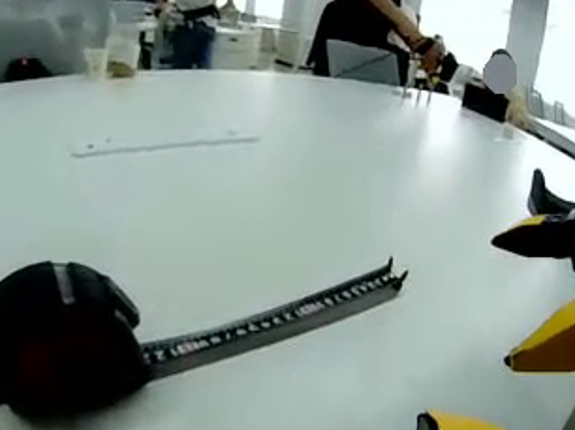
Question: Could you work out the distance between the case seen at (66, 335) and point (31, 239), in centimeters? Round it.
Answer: Roughly 21 centimeters.

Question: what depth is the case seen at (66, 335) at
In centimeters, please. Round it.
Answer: The camera is 16 centimeters from the case seen at (66, 335).

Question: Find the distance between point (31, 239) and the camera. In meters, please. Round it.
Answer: Close to 0.31 meters.

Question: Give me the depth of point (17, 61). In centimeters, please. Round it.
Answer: I'd say 88 centimeters.

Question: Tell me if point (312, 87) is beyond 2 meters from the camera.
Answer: No

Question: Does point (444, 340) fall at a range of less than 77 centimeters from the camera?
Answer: Yes

